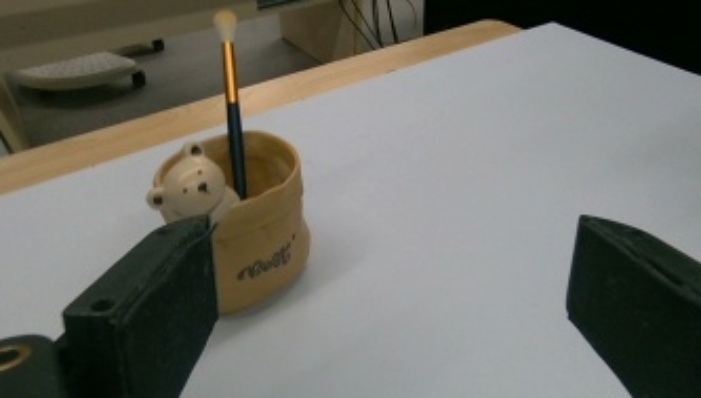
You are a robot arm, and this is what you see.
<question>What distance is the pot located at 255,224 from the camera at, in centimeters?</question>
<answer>23.1 centimeters</answer>
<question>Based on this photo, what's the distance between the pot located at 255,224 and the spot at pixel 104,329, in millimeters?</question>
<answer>170 millimeters</answer>
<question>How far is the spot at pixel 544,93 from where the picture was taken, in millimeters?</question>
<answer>479 millimeters</answer>
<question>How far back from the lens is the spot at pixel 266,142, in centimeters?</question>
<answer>26.8 centimeters</answer>
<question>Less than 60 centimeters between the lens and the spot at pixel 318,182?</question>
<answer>Yes</answer>
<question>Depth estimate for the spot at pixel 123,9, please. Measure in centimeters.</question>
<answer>124.1 centimeters</answer>
